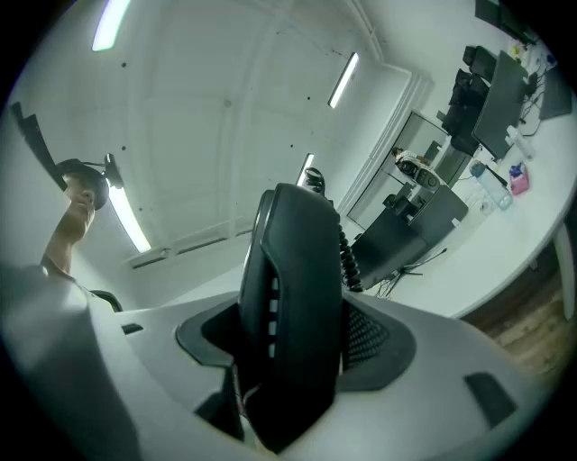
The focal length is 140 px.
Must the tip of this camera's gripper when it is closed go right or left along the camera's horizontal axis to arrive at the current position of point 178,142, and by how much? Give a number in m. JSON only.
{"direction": "left", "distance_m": 1.528}

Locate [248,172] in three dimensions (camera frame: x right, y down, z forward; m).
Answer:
(-0.850, -1.109, 2.537)

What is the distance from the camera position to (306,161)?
257.7cm

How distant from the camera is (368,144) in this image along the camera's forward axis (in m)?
2.814

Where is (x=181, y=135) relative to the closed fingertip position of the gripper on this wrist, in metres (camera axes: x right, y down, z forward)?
(-1.463, -1.299, 1.219)

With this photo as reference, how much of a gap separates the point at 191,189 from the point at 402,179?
4.597 m

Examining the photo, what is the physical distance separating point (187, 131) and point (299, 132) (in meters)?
2.177

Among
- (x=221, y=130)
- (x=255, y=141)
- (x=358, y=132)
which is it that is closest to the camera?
(x=221, y=130)

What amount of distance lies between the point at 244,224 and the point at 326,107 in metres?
3.553

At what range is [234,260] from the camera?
3.043 metres

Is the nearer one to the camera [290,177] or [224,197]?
[224,197]

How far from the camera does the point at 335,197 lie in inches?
156.38

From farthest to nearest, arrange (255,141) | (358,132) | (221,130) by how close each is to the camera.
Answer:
(358,132)
(255,141)
(221,130)

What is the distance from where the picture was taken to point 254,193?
3055 millimetres

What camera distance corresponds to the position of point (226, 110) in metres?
1.473

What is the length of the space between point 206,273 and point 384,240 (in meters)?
3.143

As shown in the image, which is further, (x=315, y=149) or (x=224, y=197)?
(x=315, y=149)

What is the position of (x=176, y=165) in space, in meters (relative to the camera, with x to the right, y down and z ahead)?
(-1.670, -0.915, 1.533)

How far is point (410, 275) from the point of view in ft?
2.351

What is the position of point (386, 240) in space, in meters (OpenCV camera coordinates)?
(0.611, 0.082, 0.772)

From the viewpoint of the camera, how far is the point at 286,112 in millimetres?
2066

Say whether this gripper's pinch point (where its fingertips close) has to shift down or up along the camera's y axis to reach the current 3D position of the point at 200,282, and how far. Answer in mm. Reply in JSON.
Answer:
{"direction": "down", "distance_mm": 1062}

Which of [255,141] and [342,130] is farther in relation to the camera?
[342,130]

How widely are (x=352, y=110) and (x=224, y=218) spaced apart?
13.995 feet

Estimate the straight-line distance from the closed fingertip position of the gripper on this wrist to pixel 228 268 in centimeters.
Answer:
318.9

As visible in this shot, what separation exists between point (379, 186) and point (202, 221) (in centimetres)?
440.1

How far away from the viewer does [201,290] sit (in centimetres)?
228.9
